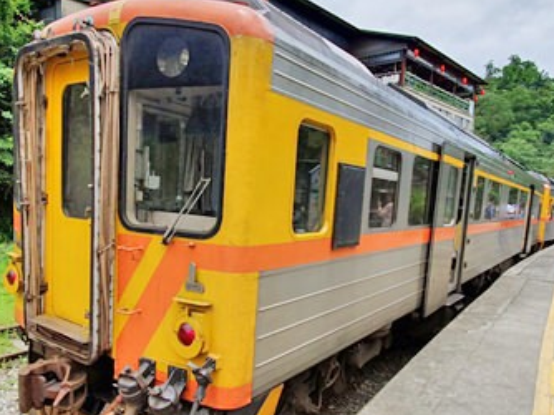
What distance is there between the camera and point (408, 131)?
4.94 metres

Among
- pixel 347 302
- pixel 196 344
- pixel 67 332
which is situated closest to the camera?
pixel 196 344

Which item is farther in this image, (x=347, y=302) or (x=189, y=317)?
(x=347, y=302)

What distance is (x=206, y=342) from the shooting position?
2648 mm

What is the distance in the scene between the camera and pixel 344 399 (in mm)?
5233

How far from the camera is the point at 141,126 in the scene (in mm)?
2920

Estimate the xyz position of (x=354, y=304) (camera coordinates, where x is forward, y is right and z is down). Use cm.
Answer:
(407, 64, 83)

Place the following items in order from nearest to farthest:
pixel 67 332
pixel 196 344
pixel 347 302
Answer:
1. pixel 196 344
2. pixel 67 332
3. pixel 347 302

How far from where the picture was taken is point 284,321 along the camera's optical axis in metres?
3.08

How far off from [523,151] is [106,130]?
166 ft

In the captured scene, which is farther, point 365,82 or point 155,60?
point 365,82

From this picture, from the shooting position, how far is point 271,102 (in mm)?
2726

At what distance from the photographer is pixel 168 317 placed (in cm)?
278

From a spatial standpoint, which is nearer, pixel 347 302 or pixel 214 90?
pixel 214 90

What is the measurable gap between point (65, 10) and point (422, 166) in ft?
12.3

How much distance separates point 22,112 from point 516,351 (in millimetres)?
4947

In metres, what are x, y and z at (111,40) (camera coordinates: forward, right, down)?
(2.89, -0.96, -0.96)

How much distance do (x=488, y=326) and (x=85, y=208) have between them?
4.79 m

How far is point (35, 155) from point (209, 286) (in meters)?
1.68

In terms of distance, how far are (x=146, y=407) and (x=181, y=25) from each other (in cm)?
221

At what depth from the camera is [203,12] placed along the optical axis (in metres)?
2.73

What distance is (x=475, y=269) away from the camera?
867 cm

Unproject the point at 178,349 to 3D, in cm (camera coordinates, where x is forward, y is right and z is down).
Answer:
(271, -57, 81)
